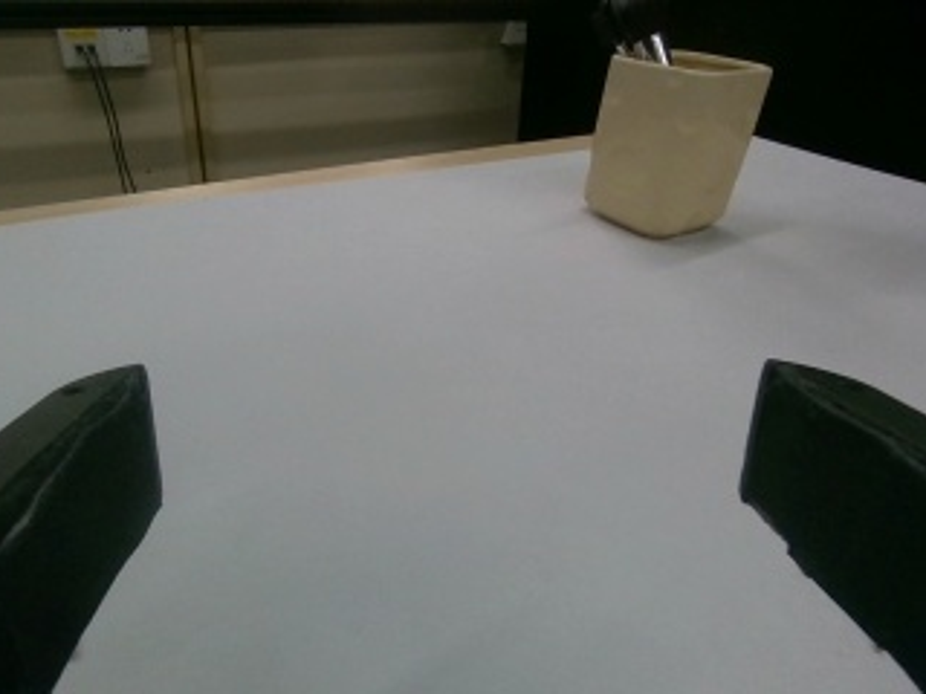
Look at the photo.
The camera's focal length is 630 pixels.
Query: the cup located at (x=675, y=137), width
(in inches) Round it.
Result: roughly 4 in
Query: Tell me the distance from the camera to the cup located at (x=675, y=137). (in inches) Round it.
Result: roughly 15 in
